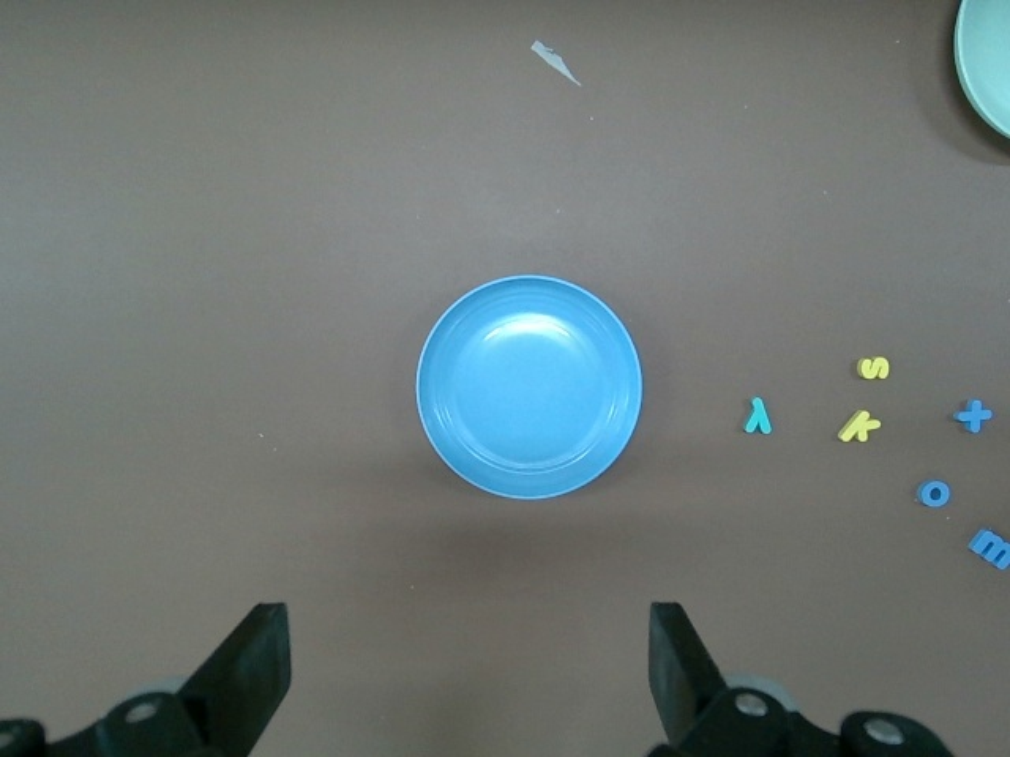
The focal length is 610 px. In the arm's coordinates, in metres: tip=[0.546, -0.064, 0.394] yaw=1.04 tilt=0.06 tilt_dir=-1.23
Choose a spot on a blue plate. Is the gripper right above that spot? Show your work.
Blue plate: pixel (527, 388)
Going straight down, the gripper lands at: (514, 396)
Error right in the picture ≈ 0.011 m
Error up in the picture ≈ 0.007 m
Picture right, in the arm's axes = (cos(yaw), sin(yaw)) = (cos(1.04), sin(1.04)) = (0.506, 0.862)
Picture up, in the arm's axes = (-sin(yaw), cos(yaw)) = (-0.862, 0.506)
Move = error right * picture right + error up * picture up = 0.011 * (0.506, 0.862) + 0.007 * (-0.862, 0.506) = (0.000, 0.013) m
New position = tip + move = (0.546, -0.064) + (0.000, 0.013) = (0.546, -0.051) m
Length of the move = sqrt(0.000^2 + 0.013^2) = 0.013 m
Lined up (within 0.02 m)? 0.013 < 0.02, so yes
